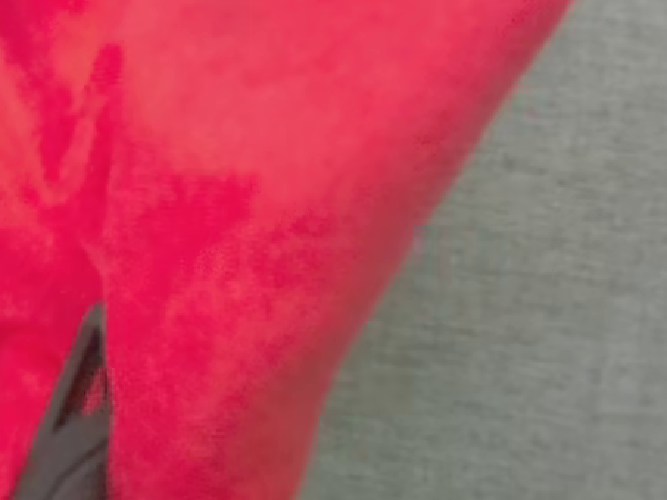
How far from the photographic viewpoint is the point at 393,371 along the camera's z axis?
0.491 ft

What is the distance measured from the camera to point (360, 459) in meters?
0.148

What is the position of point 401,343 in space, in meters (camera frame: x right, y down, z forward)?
(0.012, 0.018, 0.150)

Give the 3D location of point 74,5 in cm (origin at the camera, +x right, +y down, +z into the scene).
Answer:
(-4.8, -4.7, 13.1)

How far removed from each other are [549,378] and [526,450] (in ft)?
0.048

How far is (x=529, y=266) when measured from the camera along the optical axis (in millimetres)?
154

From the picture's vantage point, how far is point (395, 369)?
0.491 feet

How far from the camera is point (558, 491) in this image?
0.151m

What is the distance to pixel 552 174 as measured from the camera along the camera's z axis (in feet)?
0.510

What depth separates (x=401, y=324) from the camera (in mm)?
150

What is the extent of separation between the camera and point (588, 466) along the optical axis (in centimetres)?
15.2

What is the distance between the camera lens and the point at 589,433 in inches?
6.00

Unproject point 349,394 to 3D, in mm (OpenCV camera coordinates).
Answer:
(3, 29, 149)
